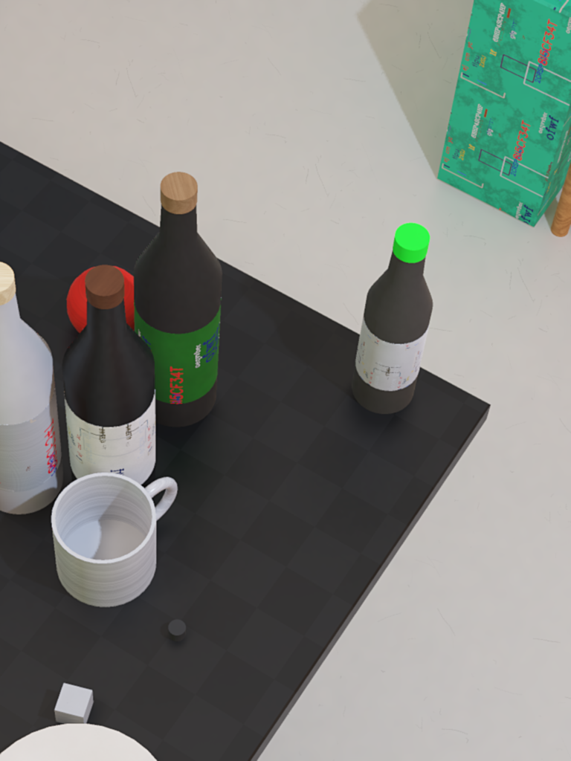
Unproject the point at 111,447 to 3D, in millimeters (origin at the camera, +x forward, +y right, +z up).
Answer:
(1420, -147, -57)

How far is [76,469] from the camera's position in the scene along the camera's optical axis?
1477 mm

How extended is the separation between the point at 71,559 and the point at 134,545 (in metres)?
0.097

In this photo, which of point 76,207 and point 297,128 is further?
point 297,128

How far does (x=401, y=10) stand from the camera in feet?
9.378

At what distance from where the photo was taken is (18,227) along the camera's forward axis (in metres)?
1.696

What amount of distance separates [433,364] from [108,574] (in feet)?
3.652

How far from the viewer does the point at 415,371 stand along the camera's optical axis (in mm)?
1558

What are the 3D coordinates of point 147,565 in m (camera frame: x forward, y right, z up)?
(1.448, -0.119, -0.159)

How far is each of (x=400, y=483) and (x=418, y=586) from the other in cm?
72.0

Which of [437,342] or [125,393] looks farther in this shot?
[437,342]

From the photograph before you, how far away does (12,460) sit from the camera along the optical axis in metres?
1.436

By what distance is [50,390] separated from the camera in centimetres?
139.3

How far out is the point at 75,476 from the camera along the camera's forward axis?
149.4cm

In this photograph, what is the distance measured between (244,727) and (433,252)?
1282 mm

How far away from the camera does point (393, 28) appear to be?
283.3cm

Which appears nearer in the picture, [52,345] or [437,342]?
[52,345]

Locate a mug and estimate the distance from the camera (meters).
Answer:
[105,533], 1.503 meters
